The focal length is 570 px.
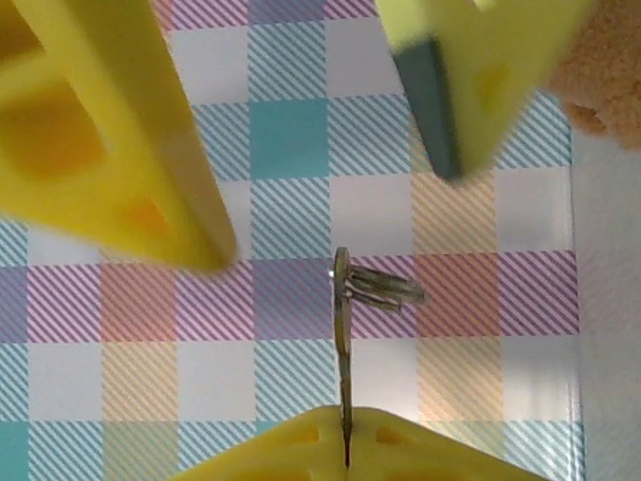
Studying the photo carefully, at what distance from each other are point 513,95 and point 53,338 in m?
0.68

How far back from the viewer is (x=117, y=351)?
2.109 ft

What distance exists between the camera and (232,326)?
62.7 cm

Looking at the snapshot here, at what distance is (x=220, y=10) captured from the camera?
0.64 meters

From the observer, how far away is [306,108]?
621mm

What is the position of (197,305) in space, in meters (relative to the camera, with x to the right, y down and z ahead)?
(-0.135, 0.071, 0.632)

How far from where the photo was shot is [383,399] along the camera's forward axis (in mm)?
602

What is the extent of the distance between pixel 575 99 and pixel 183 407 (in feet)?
1.66

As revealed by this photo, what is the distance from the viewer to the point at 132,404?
25.15 inches

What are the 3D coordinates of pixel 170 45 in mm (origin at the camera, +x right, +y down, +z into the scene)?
(-171, -223, 645)

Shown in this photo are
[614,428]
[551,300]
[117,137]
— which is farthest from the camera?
[551,300]

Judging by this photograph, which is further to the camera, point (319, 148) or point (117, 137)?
point (319, 148)

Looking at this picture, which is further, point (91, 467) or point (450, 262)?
point (91, 467)

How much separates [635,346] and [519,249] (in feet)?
0.58

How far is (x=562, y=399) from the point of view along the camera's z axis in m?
0.57

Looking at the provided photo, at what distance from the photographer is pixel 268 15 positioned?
0.63 m

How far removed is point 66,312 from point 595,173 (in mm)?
577
